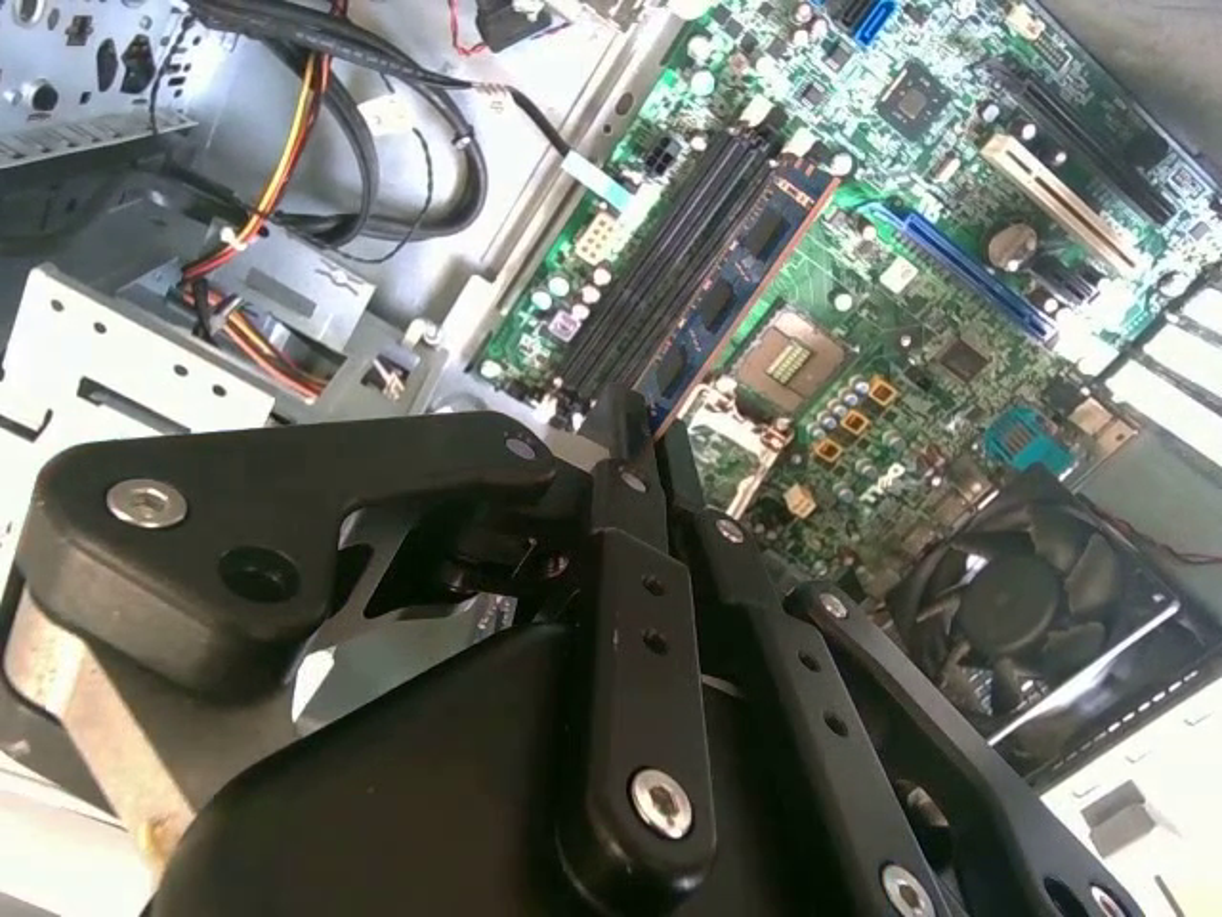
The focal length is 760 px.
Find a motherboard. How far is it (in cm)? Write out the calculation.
Location: (905, 220)
Edge pixels: (639, 115), (1133, 433)
Span in the image = √((1133 - 639)² + (433 - 115)²) = 588 px
Real span ≈ 25.2 cm
Distance from the camera = focal length × real span / span in the image = 760 × 25.2 / 588 = 32.6 cm
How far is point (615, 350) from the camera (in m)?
0.336
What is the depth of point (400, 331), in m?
0.350
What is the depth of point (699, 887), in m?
0.063
